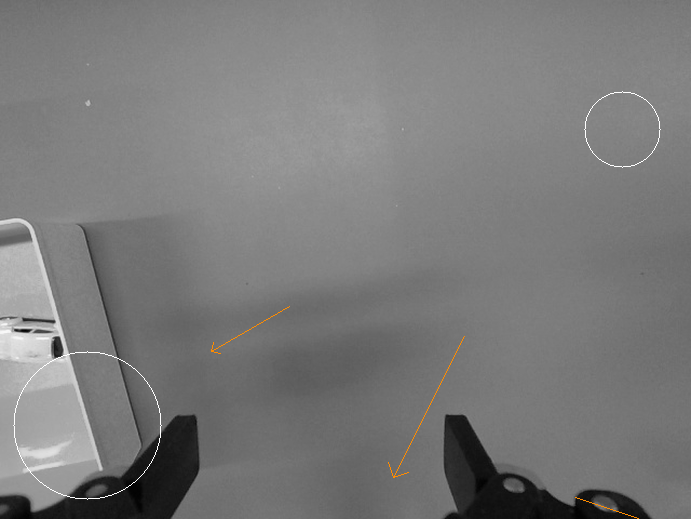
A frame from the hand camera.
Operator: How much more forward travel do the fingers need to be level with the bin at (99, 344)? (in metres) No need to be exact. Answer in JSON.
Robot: {"result_m": 0.32}
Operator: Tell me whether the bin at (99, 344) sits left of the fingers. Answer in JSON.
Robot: {"result": true}
